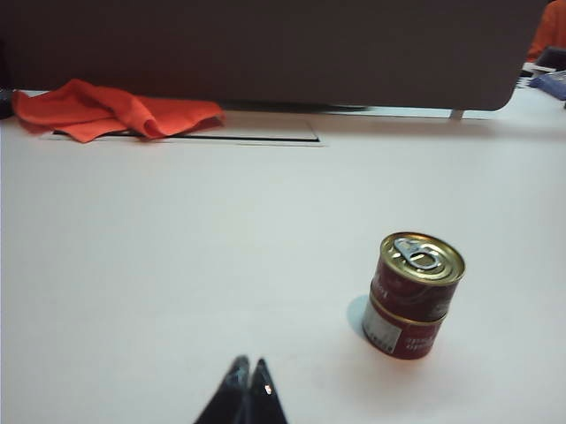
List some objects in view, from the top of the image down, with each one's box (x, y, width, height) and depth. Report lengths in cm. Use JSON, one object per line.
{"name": "red cloth", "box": [12, 80, 210, 62], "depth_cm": 59.4}
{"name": "dark red tin can", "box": [371, 232, 94, 90], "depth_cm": 24.3}
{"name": "dark red tin can", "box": [363, 294, 81, 66], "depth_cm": 26.9}

